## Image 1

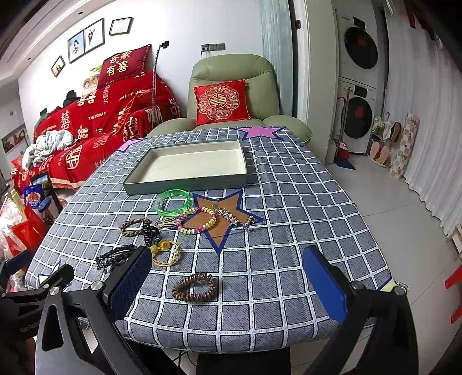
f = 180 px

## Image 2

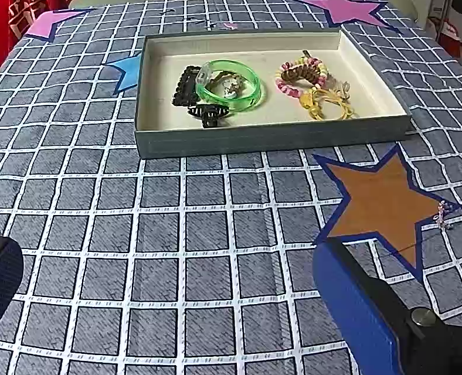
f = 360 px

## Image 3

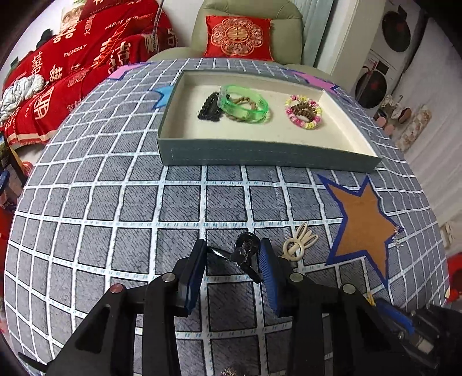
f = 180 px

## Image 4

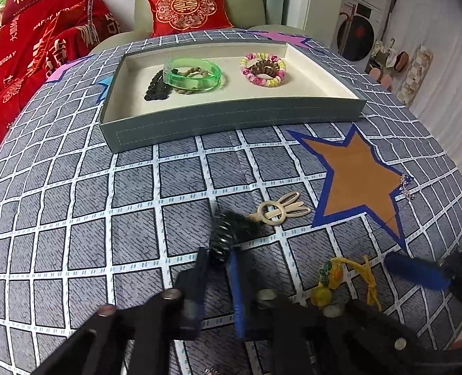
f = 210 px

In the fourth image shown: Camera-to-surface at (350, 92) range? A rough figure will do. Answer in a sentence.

The z-distance from the camera to the surface at (350, 92) is 23 cm.

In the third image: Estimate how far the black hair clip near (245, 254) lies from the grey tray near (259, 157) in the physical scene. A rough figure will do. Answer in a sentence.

Going straight from the grey tray near (259, 157) to the black hair clip near (245, 254) covers 10 cm.

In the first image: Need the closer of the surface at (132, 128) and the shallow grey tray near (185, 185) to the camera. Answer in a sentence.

Between the surface at (132, 128) and the shallow grey tray near (185, 185), the one closer to the camera is the shallow grey tray near (185, 185).

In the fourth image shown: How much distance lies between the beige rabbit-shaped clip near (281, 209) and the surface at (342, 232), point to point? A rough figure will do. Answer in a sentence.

A straight line from the beige rabbit-shaped clip near (281, 209) to the surface at (342, 232) would be 5 cm long.

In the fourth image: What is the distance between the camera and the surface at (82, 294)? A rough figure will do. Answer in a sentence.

The camera is separated from the surface at (82, 294) by 10 cm.

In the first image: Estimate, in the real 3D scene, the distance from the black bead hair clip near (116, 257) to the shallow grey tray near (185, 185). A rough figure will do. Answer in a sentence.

distance from the black bead hair clip near (116, 257) to the shallow grey tray near (185, 185) is roughly 20 cm

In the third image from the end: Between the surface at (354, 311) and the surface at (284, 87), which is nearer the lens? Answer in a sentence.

Of the surface at (284, 87) and the surface at (354, 311), nearest the camera position is the surface at (354, 311).

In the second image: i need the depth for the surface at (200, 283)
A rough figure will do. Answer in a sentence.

The depth of the surface at (200, 283) is 26 cm.

